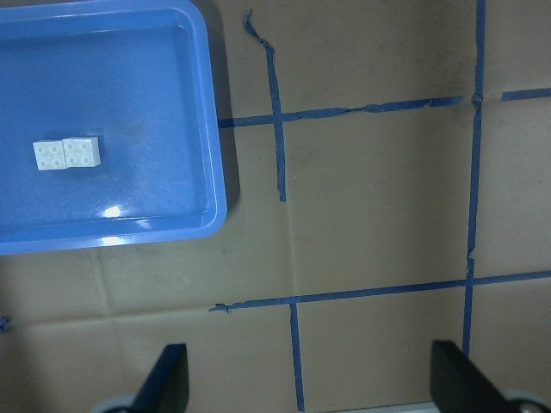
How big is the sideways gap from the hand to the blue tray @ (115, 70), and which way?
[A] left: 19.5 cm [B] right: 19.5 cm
[A]
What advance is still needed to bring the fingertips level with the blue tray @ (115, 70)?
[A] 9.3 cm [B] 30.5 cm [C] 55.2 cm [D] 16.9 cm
[B]
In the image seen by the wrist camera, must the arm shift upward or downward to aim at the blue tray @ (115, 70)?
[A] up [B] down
[A]
